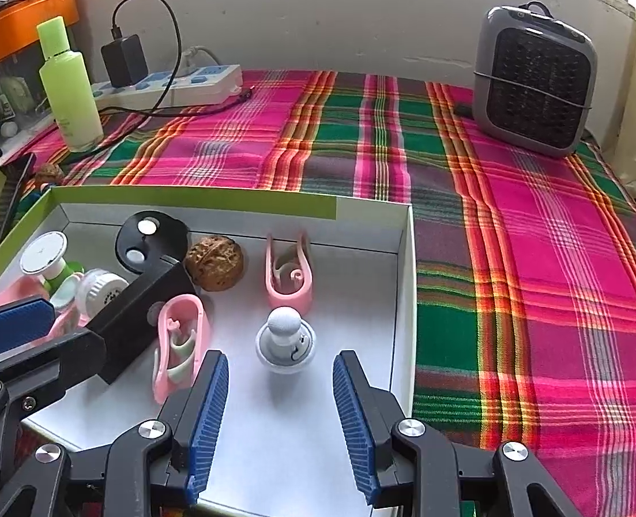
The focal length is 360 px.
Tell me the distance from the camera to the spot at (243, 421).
Approximately 13.3 cm

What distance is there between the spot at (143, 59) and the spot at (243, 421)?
Approximately 45.6 cm

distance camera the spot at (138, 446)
Approximately 6.4 cm

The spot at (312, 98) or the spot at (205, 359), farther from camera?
The spot at (312, 98)

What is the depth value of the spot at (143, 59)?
Approximately 37.5 cm

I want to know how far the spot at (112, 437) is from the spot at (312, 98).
Approximately 35.0 cm

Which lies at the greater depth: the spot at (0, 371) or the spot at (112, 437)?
The spot at (112, 437)

